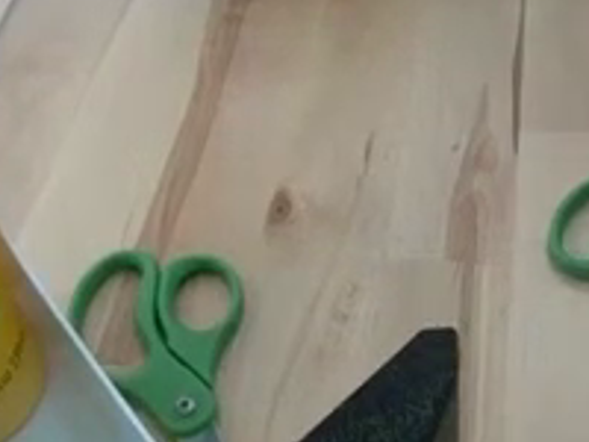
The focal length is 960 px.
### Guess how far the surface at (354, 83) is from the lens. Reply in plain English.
The surface at (354, 83) is at a depth of 15.2 in.

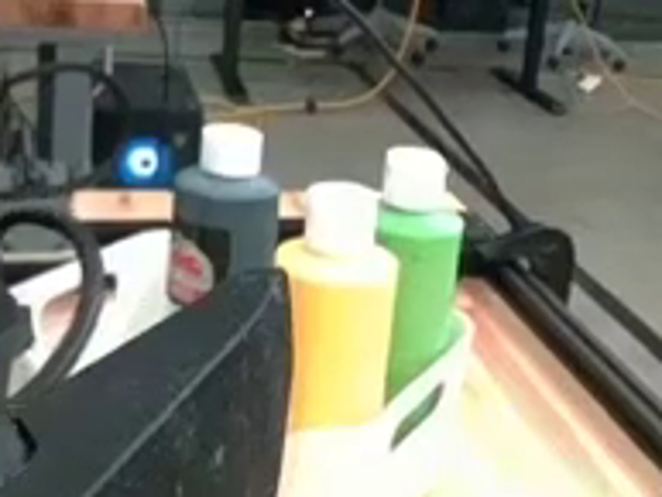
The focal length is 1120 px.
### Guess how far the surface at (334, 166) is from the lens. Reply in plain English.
The surface at (334, 166) is at a depth of 147.0 in.

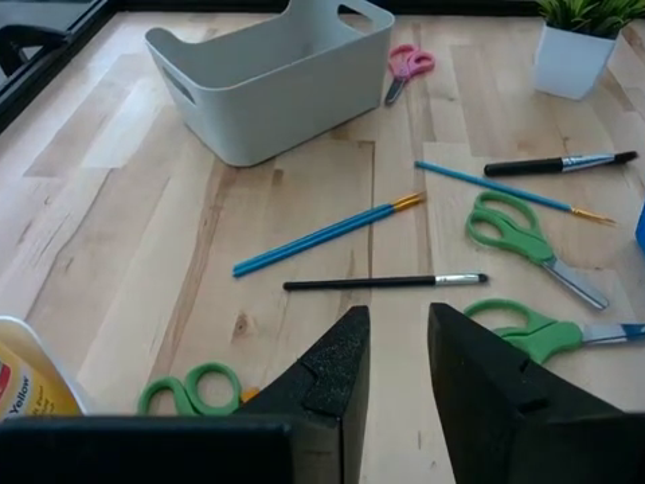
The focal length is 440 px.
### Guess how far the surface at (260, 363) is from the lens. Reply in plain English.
The surface at (260, 363) is at a depth of 10.6 in.

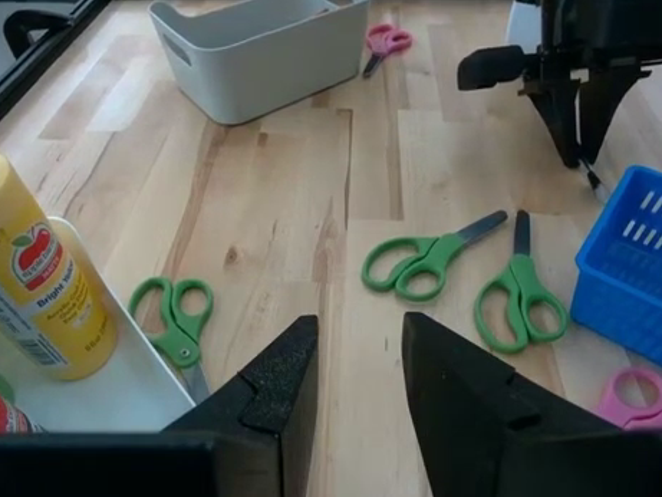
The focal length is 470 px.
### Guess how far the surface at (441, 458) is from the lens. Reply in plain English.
The surface at (441, 458) is at a depth of 3.2 in.

